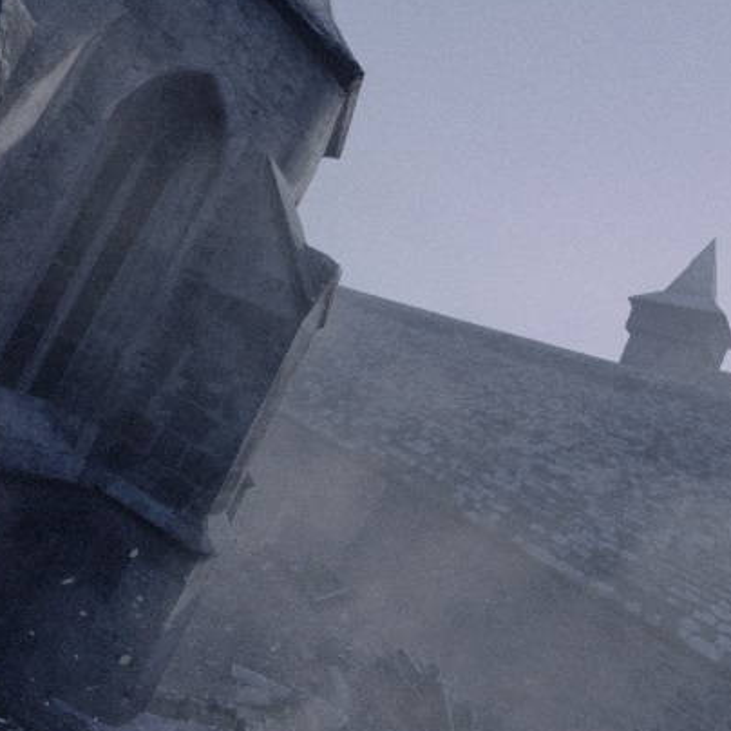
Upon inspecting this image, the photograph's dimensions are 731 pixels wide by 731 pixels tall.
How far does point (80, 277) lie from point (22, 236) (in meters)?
0.99

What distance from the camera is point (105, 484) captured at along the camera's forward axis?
5798mm

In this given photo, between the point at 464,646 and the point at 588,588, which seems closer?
the point at 588,588

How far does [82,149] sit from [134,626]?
4.39 meters

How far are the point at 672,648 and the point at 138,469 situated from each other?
10.3 metres

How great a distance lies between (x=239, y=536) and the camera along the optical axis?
1286cm

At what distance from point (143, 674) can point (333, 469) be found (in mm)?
11570

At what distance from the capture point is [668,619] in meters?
11.6

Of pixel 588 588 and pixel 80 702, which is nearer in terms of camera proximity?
pixel 80 702

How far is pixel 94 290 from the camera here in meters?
5.64

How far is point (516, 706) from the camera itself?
12549 millimetres

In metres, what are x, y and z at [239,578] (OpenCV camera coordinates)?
(-2.49, 4.07, 11.55)

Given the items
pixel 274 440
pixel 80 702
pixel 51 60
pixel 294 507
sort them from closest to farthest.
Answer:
pixel 51 60 < pixel 80 702 < pixel 294 507 < pixel 274 440

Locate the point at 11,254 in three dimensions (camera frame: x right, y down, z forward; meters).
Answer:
(-2.93, -0.93, 4.51)

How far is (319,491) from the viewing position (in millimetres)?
17120

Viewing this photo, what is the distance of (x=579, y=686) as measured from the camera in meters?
12.0

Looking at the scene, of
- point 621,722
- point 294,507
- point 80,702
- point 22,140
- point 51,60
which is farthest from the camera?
point 294,507

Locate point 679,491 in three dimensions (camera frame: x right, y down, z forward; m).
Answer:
(7.26, 2.84, 14.49)

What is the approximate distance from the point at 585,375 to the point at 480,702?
11642mm

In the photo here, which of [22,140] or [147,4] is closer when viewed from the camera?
[22,140]

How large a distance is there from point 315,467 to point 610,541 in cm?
796

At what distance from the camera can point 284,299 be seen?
5908mm

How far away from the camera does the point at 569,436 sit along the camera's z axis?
16.7m
